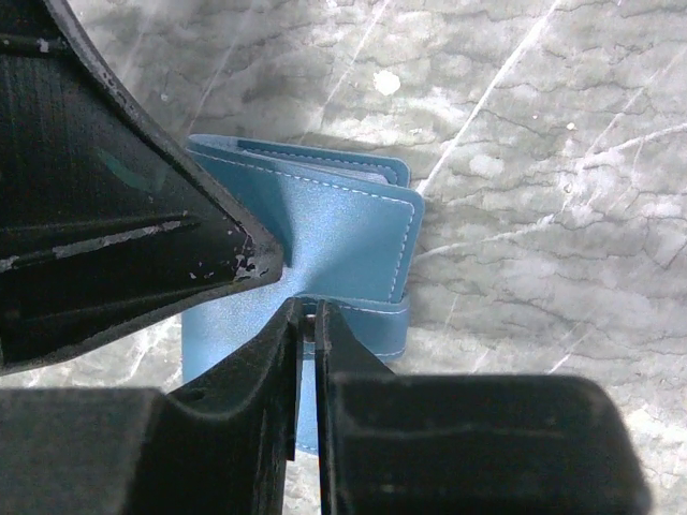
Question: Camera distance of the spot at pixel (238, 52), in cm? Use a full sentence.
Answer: The camera sees the spot at pixel (238, 52) at a depth of 14.7 cm.

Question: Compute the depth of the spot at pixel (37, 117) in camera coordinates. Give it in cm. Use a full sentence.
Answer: The spot at pixel (37, 117) has a depth from the camera of 8.6 cm.

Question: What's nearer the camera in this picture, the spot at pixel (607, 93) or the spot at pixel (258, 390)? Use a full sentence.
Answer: Out of the spot at pixel (607, 93) and the spot at pixel (258, 390), closest to the camera is the spot at pixel (258, 390).

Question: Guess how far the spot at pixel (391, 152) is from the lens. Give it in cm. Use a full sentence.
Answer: The spot at pixel (391, 152) appears at a camera distance of 15.0 cm.

